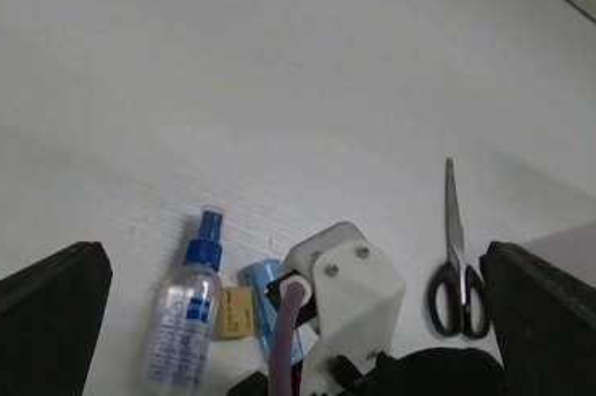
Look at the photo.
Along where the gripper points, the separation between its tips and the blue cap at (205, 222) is 15.6 centimeters.
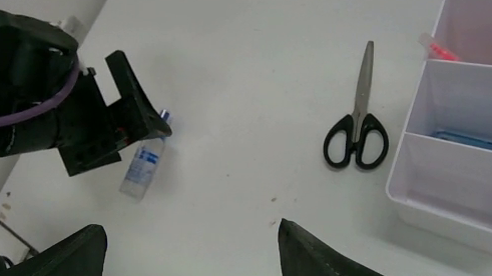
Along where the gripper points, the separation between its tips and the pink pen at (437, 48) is 17.0 centimeters.
